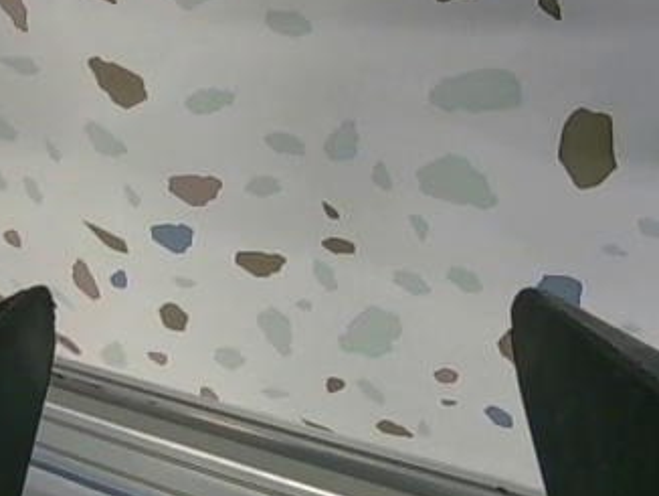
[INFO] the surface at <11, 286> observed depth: 32.9 centimetres.
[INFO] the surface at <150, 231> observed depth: 26.3 centimetres.
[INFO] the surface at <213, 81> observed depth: 21.0 centimetres.
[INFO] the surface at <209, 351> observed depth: 29.5 centimetres.
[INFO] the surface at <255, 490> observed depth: 34.8 centimetres.
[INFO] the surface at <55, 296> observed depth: 31.8 centimetres.
